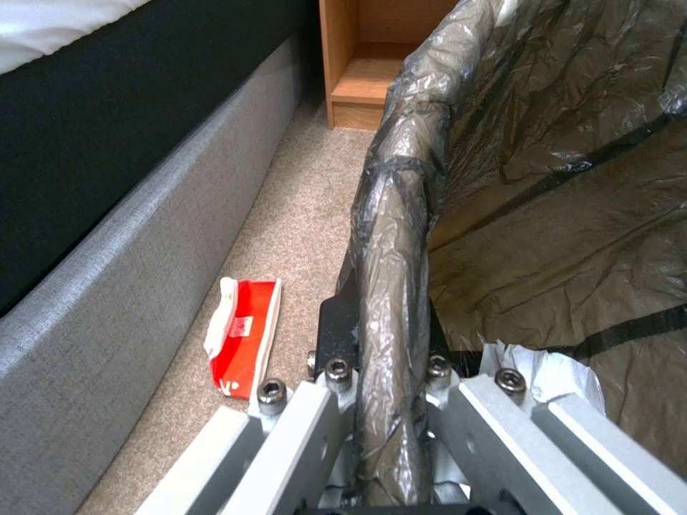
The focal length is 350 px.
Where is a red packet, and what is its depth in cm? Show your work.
Position in the image: (240, 337)
Edge pixels: (208, 327), (272, 341)
Size in the image = √((272 - 208)² + (341 - 327)²) = 66 px
True size ≈ 9.9 cm
Depth = focal length · true size / size in the image = 350 · 9.9 / 66 = 52.5 cm
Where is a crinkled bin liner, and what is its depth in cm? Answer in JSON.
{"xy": [533, 129], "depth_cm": 19.6}
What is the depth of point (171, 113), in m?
0.507
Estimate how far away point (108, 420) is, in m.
0.459
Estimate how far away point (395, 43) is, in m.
0.967
